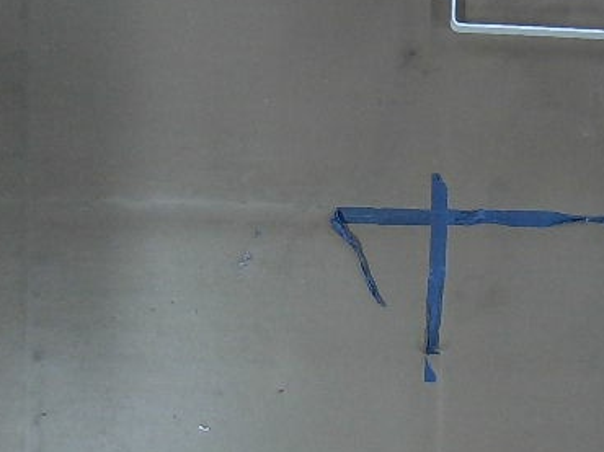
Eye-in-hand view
Tell me the distance from the camera to the spot at (57, 103). [m]
0.485
Given 0.8 metres, is the spot at (586, 175) nearer the camera than that?
yep
Straight-line distance, the spot at (57, 103) to the spot at (586, 175)? [m]
0.324
From this vantage point, how far off is the spot at (412, 95)? [m]
0.463
Say the depth of the spot at (102, 67). [m]
0.482
Estimate how far from the lens the spot at (330, 389) is. [m]
0.464
